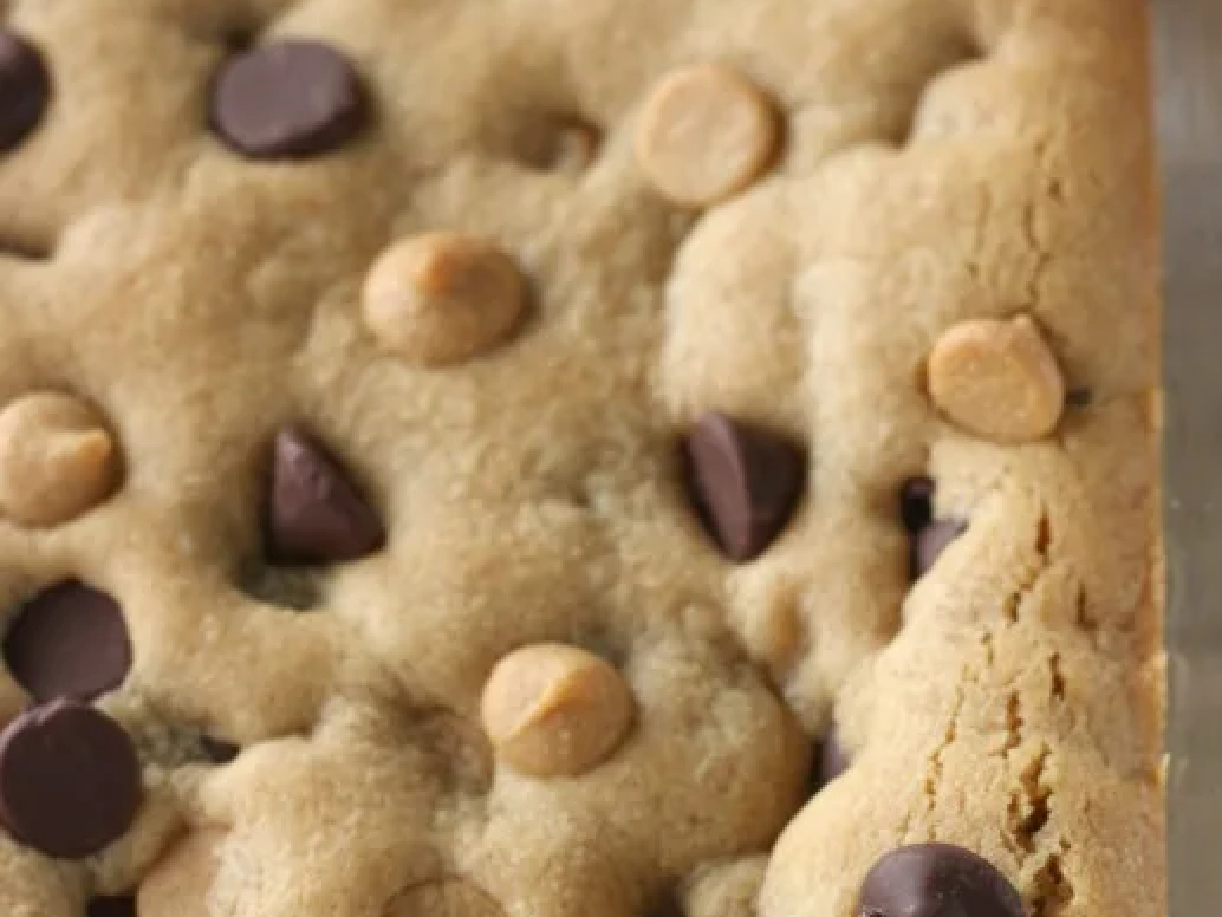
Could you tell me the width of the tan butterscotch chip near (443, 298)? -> Just about 11 mm.
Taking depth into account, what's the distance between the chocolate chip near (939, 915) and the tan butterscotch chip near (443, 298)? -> approx 59 mm
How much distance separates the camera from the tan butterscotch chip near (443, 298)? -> 283 mm from the camera.
